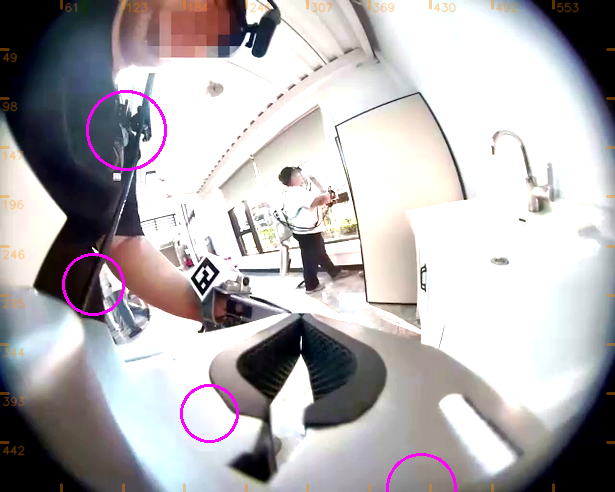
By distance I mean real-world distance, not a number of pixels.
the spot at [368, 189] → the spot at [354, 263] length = 1.2 metres
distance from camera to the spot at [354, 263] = 2.1 metres
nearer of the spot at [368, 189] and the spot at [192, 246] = The spot at [368, 189]
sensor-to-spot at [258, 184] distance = 3.1 metres
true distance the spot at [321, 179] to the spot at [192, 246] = 5.4 metres
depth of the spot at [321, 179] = 2.4 metres
